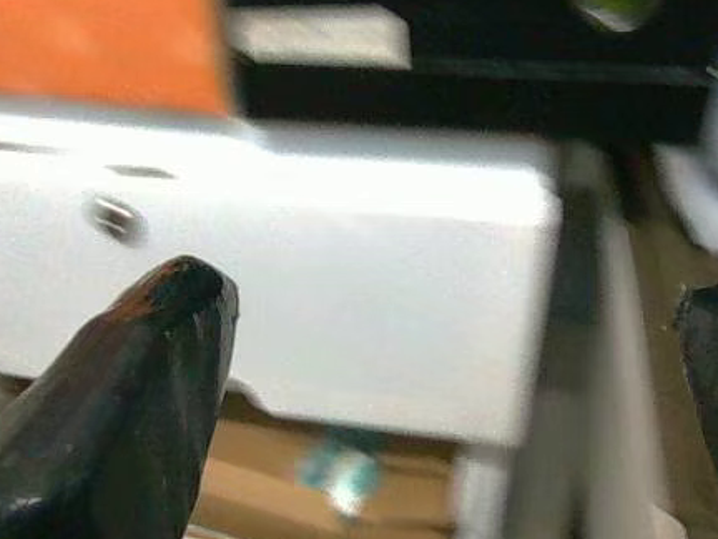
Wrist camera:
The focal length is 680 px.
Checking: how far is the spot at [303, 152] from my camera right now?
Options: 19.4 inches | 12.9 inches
12.9 inches
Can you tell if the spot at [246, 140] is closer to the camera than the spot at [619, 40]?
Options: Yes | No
No
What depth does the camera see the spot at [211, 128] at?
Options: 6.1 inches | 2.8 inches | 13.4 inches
13.4 inches
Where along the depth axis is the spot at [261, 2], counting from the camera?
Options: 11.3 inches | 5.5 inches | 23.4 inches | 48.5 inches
11.3 inches
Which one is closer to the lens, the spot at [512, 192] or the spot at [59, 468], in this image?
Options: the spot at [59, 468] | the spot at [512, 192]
the spot at [59, 468]
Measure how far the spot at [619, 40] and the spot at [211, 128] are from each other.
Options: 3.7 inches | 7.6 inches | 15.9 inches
7.6 inches
